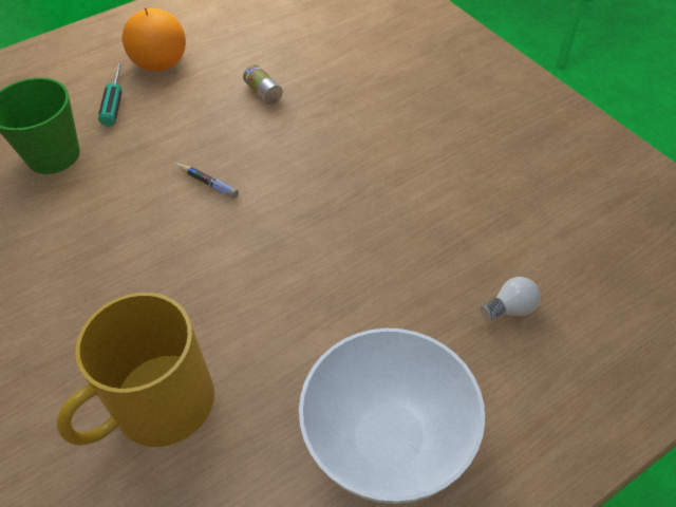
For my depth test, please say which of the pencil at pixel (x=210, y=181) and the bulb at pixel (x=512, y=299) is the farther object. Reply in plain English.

Of the pencil at pixel (x=210, y=181) and the bulb at pixel (x=512, y=299), the more distant from the viewpoint is the pencil.

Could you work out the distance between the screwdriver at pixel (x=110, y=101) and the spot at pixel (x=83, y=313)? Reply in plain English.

From the screwdriver at pixel (x=110, y=101) to the spot at pixel (x=83, y=313) it is 11.0 inches.

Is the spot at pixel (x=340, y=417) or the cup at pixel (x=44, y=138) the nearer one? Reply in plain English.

In the depth comparison of the spot at pixel (x=340, y=417) and the cup at pixel (x=44, y=138), the closer one is the spot at pixel (x=340, y=417).

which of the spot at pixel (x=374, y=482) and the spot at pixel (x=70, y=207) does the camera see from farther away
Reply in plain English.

Measured from the camera, the farther of the spot at pixel (x=374, y=482) and the spot at pixel (x=70, y=207) is the spot at pixel (x=70, y=207).

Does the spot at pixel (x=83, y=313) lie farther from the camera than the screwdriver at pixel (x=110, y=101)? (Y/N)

N

